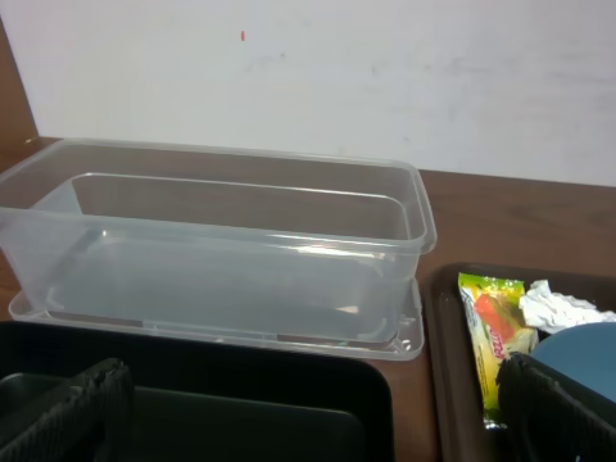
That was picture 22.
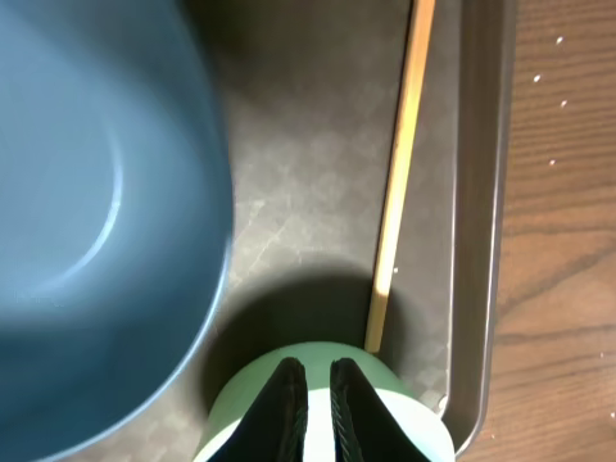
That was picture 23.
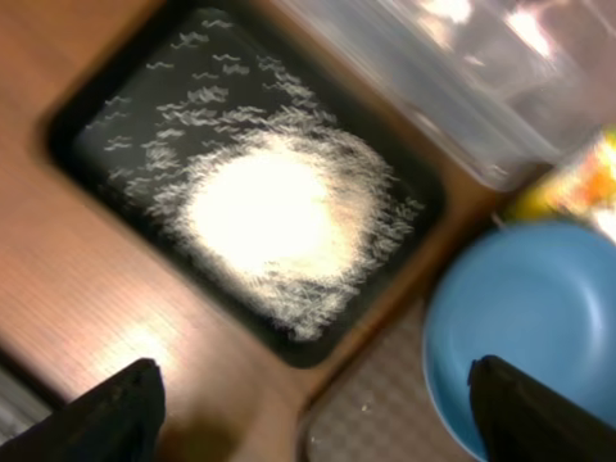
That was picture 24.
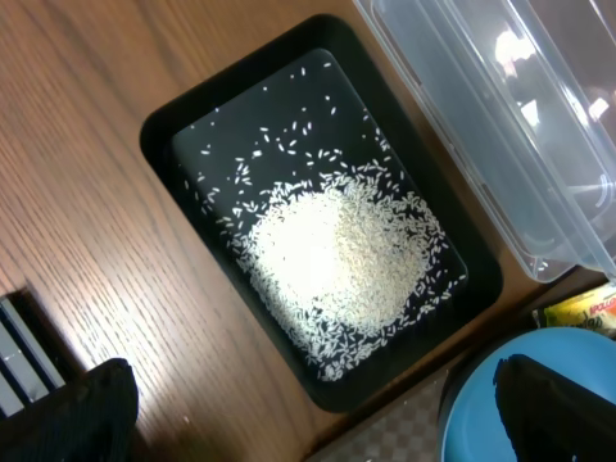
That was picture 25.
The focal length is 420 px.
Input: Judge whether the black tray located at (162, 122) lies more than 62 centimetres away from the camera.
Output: No.
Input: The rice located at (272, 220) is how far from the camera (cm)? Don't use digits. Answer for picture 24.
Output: Thirty-four centimetres.
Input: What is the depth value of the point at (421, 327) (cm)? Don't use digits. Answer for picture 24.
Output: Thirty-six centimetres.
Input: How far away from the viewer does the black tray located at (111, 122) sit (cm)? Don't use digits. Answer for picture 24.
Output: Thirty-three centimetres.
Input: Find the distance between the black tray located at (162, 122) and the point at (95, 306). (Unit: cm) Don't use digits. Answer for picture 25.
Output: Fifteen centimetres.
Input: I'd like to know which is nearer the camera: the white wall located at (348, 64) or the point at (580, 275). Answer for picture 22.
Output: The point at (580, 275).
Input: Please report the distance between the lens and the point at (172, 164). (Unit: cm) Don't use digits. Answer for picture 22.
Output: Thirty-seven centimetres.
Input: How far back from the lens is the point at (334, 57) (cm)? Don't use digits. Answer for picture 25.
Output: Thirty-six centimetres.
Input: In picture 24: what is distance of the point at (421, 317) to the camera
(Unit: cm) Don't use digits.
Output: Thirty-six centimetres.
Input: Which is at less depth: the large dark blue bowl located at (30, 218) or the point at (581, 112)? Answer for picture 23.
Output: The large dark blue bowl located at (30, 218).
